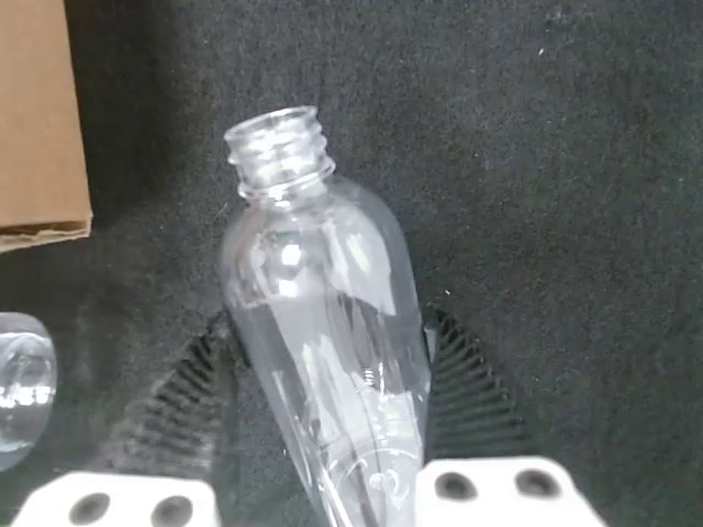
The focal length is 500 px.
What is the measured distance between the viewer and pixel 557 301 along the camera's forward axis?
0.158 meters

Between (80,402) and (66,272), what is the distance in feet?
0.134

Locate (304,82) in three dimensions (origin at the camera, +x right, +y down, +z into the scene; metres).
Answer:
(-0.012, -0.052, 0.148)

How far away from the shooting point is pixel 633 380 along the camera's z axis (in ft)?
0.528

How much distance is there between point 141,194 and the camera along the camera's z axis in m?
0.150

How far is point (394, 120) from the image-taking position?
5.90 inches

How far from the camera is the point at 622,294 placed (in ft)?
0.518

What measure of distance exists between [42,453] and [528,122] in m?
0.183

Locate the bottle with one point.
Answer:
(313, 275)

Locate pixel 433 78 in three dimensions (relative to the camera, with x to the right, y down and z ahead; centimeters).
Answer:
(2.6, -5.4, 14.9)

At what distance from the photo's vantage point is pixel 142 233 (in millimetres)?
151

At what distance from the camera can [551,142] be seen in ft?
0.499

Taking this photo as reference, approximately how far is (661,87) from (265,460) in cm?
16.8

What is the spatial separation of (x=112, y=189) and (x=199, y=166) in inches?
1.05

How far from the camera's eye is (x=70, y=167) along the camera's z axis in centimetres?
13.4
